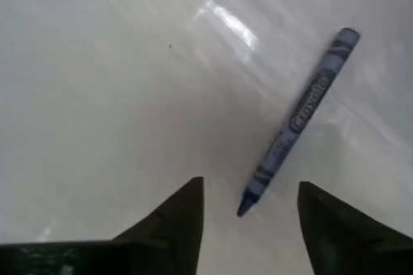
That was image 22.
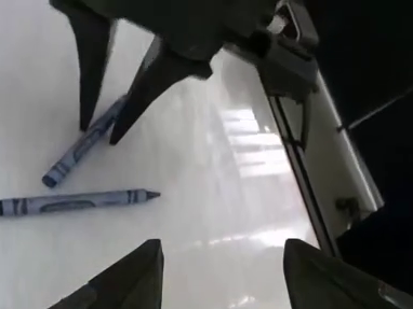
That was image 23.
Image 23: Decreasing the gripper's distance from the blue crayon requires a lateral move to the left.
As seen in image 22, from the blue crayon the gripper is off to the left.
